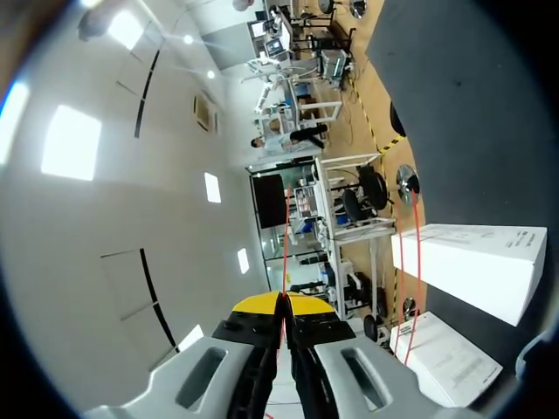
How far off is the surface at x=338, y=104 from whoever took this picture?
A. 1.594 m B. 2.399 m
B
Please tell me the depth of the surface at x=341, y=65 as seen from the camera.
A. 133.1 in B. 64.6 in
B
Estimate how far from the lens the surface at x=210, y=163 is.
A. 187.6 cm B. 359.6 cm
B
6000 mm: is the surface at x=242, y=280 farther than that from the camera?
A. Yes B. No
B
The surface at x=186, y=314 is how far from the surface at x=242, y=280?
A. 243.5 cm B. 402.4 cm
A
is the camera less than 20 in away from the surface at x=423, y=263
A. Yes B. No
A
